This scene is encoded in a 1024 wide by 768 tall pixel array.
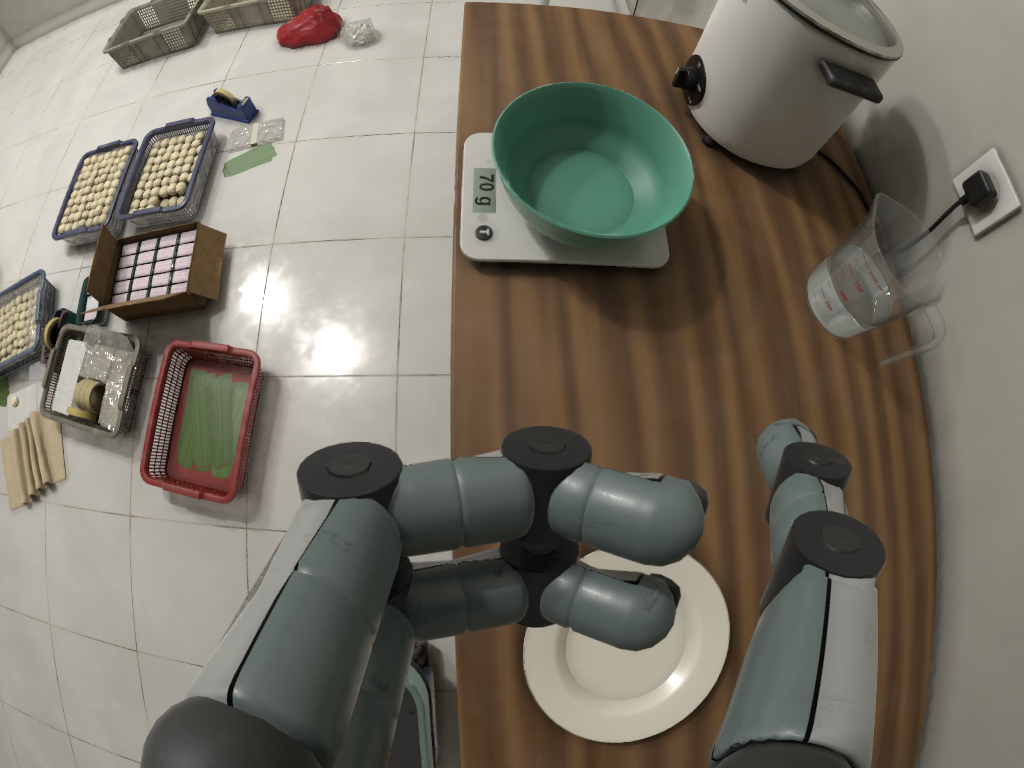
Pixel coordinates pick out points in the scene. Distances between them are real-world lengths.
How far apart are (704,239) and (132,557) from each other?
1.536m

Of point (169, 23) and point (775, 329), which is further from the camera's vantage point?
point (169, 23)

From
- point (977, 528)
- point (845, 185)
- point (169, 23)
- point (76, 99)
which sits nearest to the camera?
point (977, 528)

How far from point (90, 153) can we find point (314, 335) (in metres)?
1.281

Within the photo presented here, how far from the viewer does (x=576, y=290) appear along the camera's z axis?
0.496m

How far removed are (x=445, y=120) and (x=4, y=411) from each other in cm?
186.8

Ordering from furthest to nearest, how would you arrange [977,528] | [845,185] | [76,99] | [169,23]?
[169,23] > [76,99] > [845,185] > [977,528]

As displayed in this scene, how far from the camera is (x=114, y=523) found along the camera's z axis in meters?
1.066

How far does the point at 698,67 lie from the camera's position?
506 millimetres

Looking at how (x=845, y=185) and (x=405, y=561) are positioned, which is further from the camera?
(x=845, y=185)

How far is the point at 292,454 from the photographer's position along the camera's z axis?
3.825 feet

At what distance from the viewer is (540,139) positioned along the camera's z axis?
1.628 ft

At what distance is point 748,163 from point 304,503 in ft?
2.226

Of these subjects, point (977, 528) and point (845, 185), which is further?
point (845, 185)

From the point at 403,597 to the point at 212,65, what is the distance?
2275 millimetres

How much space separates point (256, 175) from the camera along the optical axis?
135.2 cm

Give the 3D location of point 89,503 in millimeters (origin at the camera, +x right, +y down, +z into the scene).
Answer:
(-1253, 354, 1069)

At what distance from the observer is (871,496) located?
1.537 feet

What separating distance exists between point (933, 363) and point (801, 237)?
0.851ft

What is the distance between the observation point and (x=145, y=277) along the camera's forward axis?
114.6 cm

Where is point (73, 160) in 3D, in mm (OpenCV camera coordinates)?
(-1818, -927, 1337)

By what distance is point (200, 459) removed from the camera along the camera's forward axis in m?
1.133

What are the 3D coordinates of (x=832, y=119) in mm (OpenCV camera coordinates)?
(378, -312, 442)
